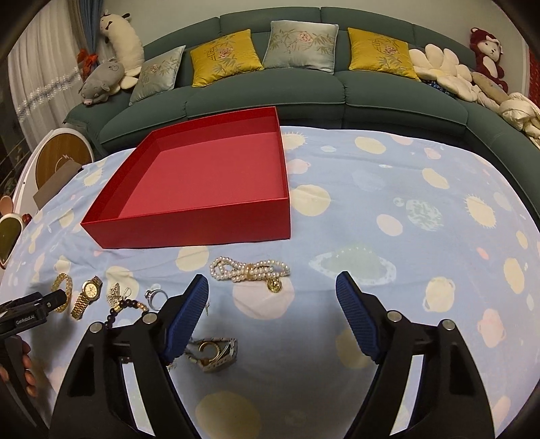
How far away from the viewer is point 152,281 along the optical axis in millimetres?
169

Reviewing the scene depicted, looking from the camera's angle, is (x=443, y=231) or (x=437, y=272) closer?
(x=437, y=272)

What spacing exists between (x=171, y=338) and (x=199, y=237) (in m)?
0.13

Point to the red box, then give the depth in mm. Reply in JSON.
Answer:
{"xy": [189, 226], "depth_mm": 172}

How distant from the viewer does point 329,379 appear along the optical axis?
103 mm

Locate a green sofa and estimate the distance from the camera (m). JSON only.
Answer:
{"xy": [304, 95], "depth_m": 0.718}

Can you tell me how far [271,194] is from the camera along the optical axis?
23.1cm

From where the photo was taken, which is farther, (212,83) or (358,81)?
(212,83)

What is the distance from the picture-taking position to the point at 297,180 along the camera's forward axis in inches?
9.60

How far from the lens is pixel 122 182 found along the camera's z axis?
25.5cm

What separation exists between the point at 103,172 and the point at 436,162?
2.178 feet

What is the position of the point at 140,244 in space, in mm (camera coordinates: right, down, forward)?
(-141, 28, 193)

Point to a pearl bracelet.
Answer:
(250,270)

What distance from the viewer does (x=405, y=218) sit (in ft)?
0.61

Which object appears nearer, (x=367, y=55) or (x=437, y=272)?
(x=437, y=272)

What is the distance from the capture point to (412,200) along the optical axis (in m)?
0.20

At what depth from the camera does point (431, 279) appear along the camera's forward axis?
13.7 centimetres

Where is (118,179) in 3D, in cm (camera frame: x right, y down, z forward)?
(-22.7, -5.9, 24.8)

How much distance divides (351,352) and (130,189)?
0.35 m

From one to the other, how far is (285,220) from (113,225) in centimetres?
17.6
